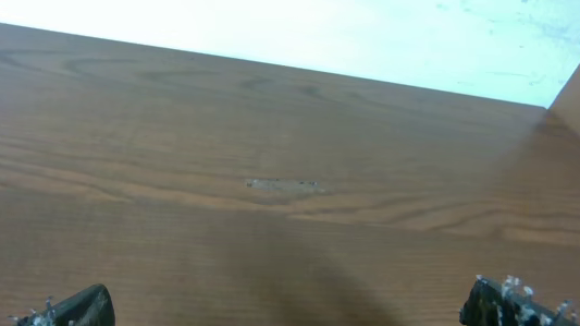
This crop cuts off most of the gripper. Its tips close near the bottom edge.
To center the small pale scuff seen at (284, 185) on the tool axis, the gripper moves 0.1 centimeters right and 7.7 centimeters down.
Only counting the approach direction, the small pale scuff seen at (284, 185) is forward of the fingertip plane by 26.5 centimeters.
